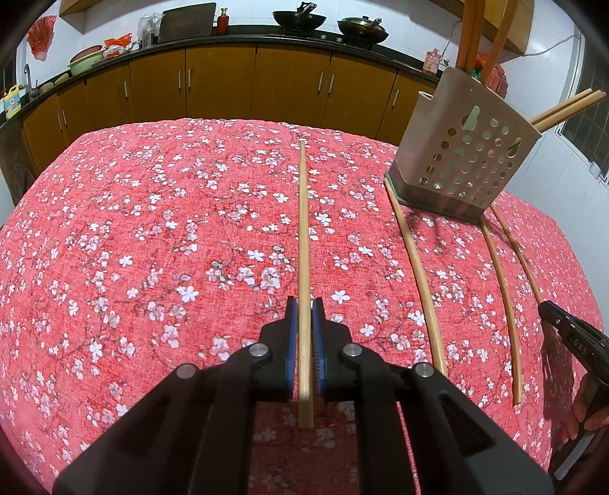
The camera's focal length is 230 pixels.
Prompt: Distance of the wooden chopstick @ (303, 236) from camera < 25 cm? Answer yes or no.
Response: Yes

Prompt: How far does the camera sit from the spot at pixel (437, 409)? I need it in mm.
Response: 45

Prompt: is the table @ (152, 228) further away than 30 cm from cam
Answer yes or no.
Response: No

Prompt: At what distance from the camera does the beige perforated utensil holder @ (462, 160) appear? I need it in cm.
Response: 17

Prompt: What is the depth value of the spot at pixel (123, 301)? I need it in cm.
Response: 11

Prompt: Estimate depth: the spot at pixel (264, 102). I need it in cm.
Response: 108

